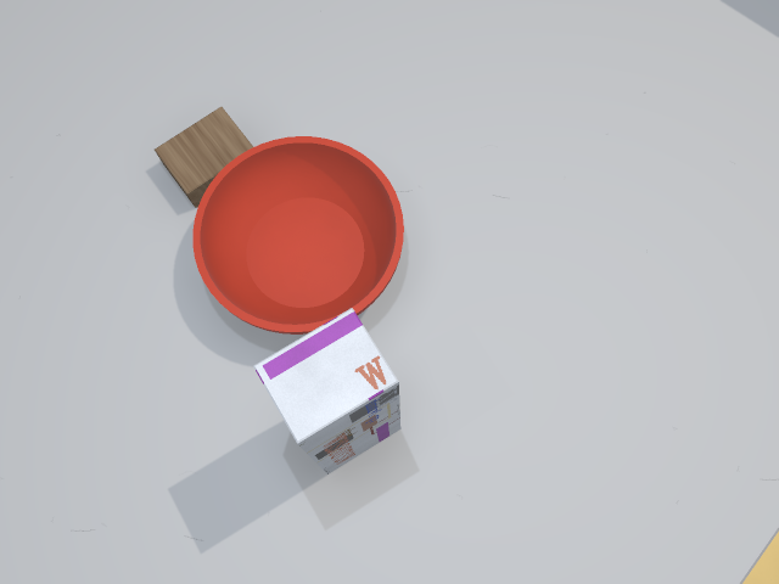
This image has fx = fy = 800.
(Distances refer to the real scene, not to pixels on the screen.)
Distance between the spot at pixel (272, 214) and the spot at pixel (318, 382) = 0.22 meters
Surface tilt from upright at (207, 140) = 90°
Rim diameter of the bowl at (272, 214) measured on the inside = 0.13 meters
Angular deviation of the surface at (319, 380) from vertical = 90°
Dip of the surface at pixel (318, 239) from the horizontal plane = 0°
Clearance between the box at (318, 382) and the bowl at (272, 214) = 0.03 meters
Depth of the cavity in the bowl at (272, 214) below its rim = 0.04 meters
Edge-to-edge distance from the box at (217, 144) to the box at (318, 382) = 0.17 meters
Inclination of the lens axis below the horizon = 72°
